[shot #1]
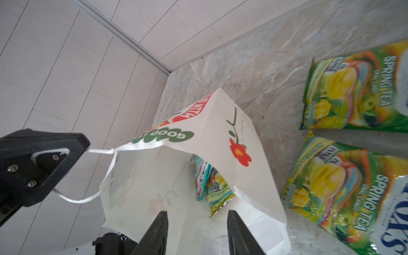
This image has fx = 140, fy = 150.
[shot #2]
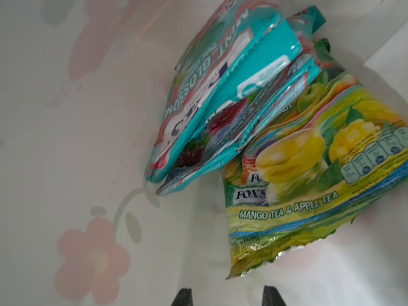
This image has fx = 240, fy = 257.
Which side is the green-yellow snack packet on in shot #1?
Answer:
Right
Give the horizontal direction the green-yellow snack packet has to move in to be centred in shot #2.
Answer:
Left
